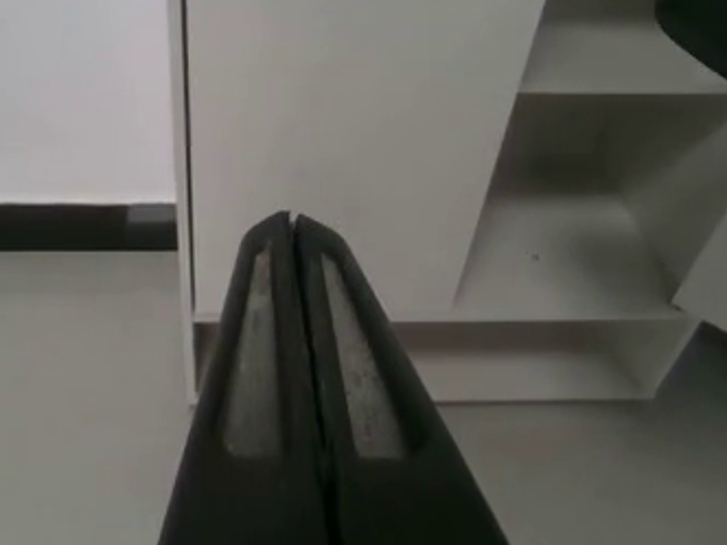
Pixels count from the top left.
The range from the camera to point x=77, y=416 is 63.8 cm.
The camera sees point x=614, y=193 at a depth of 76.9 cm.
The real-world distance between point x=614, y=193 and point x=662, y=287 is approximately 12.2 cm.
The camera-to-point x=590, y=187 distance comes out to 77.4 cm.
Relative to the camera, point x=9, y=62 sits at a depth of 64.6 cm.
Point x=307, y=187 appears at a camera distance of 52.9 cm.
